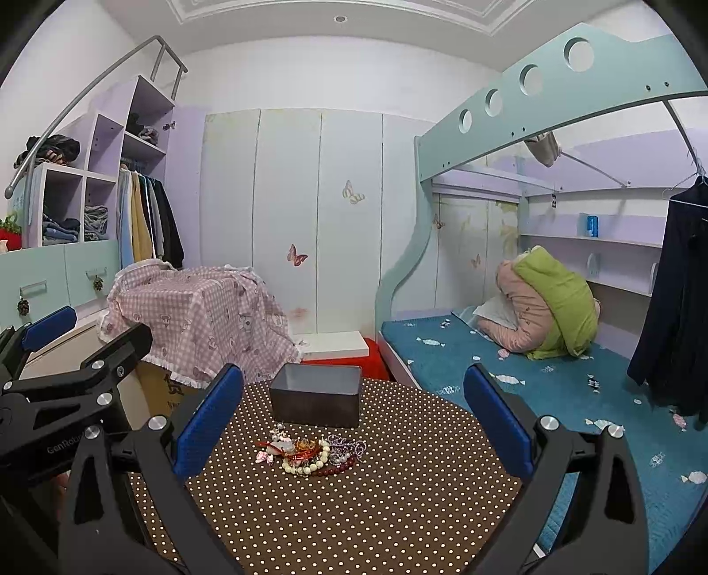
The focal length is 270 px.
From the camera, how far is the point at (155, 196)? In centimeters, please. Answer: 115
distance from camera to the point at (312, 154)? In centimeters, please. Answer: 153
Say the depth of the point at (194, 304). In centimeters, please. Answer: 83
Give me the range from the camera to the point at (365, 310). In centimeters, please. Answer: 176
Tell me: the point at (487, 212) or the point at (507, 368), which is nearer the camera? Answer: point at (507, 368)
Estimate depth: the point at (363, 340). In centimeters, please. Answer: 160
